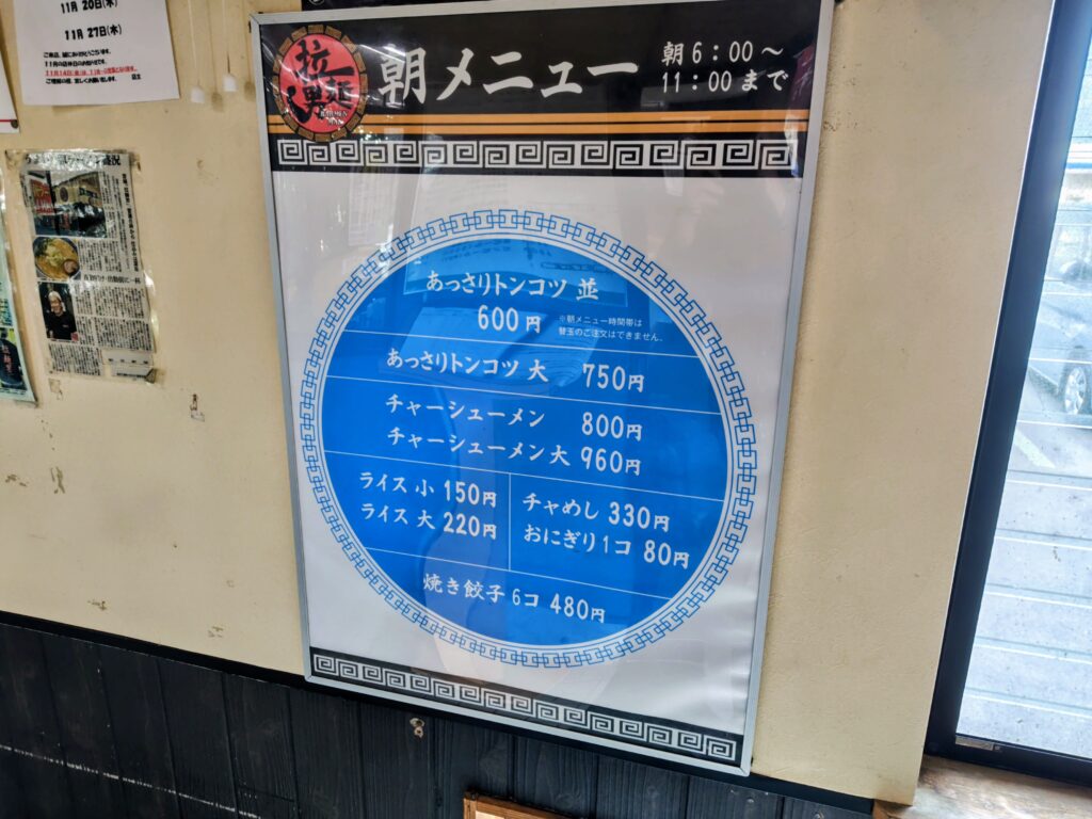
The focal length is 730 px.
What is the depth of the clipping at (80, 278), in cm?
96.1
